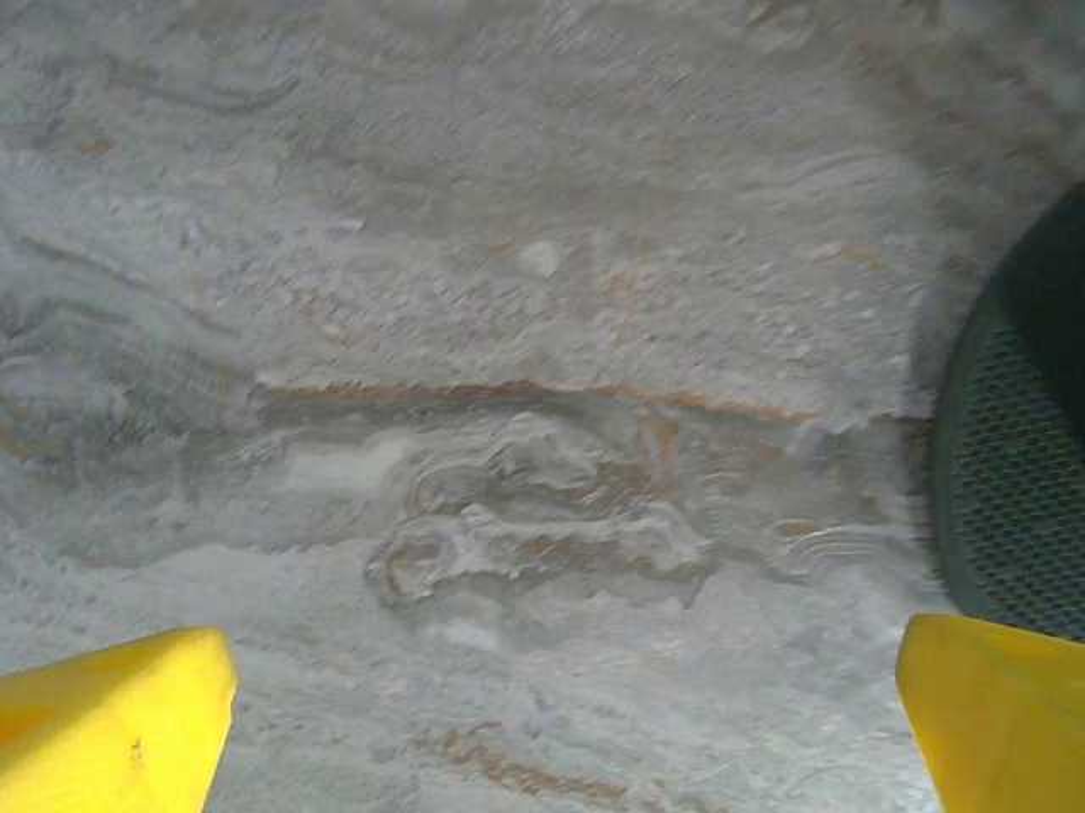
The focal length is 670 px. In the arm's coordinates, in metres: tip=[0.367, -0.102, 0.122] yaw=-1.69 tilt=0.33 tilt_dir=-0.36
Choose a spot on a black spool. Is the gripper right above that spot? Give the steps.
Black spool: pixel (1018, 458)
Where the gripper would land: (530, 480)
Error right in the picture ≈ 0.155 m
Error up in the picture ≈ 0.004 m
Picture right, in the arm's axes = (cos(yaw), sin(yaw)) = (cos(-1.69), sin(-1.69)) = (-0.119, -0.993)
Picture up, in the arm's axes = (-sin(yaw), cos(yaw)) = (0.993, -0.119)
Move = error right × picture right + error up × picture up = 0.155 × (-0.119, -0.993) + 0.004 × (0.993, -0.119) = (-0.014, -0.154) m
Goal = tip + move = (0.367, -0.102) + (-0.014, -0.154) = (0.353, -0.256) m
Distance to move = √((-0.014)² + (-0.154)²) = 0.155 m
Lined up (within 0.02 m)? 0.155 ≥ 0.02, so no
